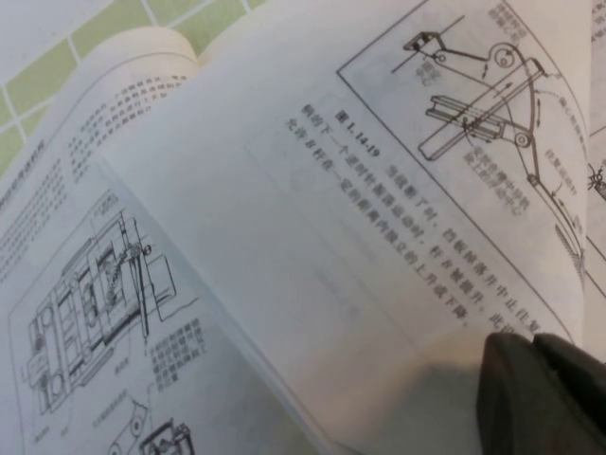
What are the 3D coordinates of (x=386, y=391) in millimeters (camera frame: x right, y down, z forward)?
(23, 41, 149)

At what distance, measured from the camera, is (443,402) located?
0.477 feet

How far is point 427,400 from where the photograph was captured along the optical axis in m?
0.147

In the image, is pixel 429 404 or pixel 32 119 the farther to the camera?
pixel 32 119

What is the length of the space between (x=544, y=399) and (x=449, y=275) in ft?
0.235

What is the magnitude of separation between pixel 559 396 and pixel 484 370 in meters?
0.027

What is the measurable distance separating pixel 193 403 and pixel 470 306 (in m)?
0.086

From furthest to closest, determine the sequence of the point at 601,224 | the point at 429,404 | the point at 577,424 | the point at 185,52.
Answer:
1. the point at 185,52
2. the point at 601,224
3. the point at 429,404
4. the point at 577,424

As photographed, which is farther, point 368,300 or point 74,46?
point 74,46

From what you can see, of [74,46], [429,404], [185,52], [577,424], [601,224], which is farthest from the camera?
[74,46]

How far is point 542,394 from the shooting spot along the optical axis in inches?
3.41

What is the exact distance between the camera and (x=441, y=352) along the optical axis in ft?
0.490

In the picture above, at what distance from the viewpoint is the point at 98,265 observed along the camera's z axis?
225mm

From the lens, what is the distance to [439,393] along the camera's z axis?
0.146m

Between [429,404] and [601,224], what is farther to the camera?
[601,224]

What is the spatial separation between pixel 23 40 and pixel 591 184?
31.9cm

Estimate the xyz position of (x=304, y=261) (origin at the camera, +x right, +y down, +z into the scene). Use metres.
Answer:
(0.001, 0.007, 0.163)

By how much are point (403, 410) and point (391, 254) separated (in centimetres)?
4.1

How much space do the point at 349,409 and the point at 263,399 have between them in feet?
0.086

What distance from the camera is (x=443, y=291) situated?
6.07 inches

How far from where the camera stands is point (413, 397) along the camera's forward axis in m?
0.148

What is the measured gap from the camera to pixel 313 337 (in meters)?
0.156

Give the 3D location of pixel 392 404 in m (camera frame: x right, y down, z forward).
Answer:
(0.024, 0.044, 0.149)
